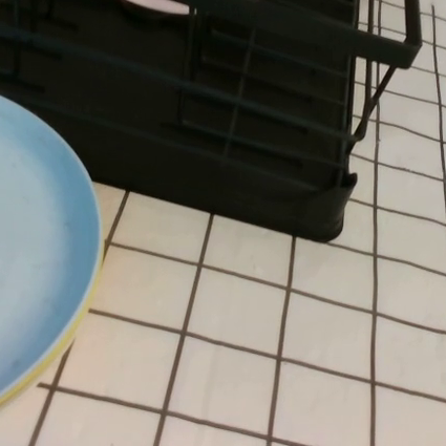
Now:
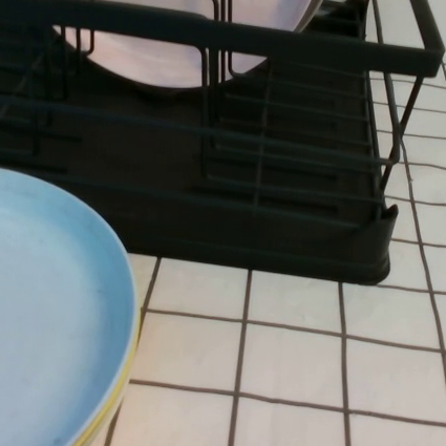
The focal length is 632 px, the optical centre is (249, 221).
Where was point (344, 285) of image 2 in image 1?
[298, 240]
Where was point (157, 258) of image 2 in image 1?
[126, 192]
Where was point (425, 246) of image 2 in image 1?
[379, 209]
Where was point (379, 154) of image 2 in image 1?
[353, 110]
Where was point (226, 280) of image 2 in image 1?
[188, 222]
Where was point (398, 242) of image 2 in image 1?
[354, 203]
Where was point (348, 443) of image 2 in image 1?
[276, 387]
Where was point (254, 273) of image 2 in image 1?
[215, 218]
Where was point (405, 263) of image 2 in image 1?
[357, 225]
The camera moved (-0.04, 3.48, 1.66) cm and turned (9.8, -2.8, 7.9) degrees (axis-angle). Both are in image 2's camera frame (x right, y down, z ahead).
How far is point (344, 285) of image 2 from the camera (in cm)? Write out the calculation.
Match in image 1: (298, 240)
Lens distortion: small
With the camera's turn undone = (298, 240) rotated by (-9.8, 2.8, -7.9) degrees = (340, 341)
Shift in y = 341 - 285 = 56 px
Pixels from centre = 341 - 221 = 120 px
Depth = (focal length * move down - pixels from centre * move ahead) / shift = (632 * 3.48 - 120 * 1.66) / 56 = (2199.36 - 199.2) / 56 = 2000.16 / 56 = 35.7 cm
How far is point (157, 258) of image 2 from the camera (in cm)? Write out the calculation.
Match in image 1: (126, 192)
Lens distortion: small
With the camera's turn undone = (126, 192) rotated by (-9.8, 2.8, -7.9) degrees = (161, 315)
Shift in y = 315 - 258 = 57 px
Pixels from centre = 315 - 221 = 94 px
Depth = (focal length * move down - pixels from centre * move ahead) / shift = (632 * 3.48 - 94 * 1.66) / 57 = (2199.36 - 156.04) / 57 = 2043.32 / 57 = 35.8 cm
